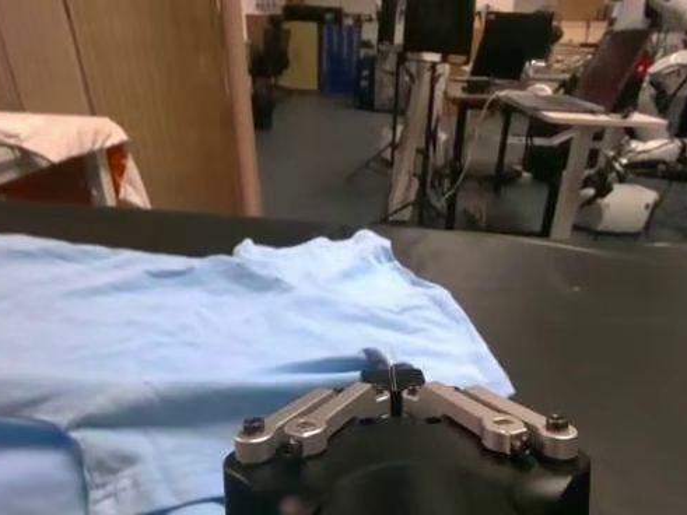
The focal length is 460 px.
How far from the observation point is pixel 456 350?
339 millimetres

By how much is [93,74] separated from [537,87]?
173.4cm

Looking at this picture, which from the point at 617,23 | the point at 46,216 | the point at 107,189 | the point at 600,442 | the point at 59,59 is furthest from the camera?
the point at 617,23

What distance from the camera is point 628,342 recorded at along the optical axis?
0.355 meters

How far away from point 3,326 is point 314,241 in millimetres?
275

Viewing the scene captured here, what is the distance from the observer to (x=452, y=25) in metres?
1.983

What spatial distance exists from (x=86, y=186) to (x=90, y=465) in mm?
1129

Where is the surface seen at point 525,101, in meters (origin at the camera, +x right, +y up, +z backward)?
(0.659, 0.564, -1.641)

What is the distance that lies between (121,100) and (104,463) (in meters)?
1.823

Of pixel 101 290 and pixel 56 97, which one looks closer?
pixel 101 290

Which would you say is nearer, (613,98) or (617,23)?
(613,98)

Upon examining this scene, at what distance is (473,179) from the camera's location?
139.52 inches

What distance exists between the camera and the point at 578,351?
1.131ft

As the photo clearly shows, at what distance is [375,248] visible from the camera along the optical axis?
1.572 feet

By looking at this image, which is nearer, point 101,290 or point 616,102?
point 101,290

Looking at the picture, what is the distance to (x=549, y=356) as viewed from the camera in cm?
34.1

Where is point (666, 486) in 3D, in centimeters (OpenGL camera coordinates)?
(17.8, -12.6, -24.0)

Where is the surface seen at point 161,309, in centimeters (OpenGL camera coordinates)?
(-15.1, -4.4, -39.2)

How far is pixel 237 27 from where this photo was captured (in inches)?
60.92

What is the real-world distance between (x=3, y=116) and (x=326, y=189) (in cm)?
228.5

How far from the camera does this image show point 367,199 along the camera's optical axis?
3.089m

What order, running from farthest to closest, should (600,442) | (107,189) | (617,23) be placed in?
(617,23), (107,189), (600,442)

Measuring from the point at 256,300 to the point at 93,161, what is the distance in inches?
39.25
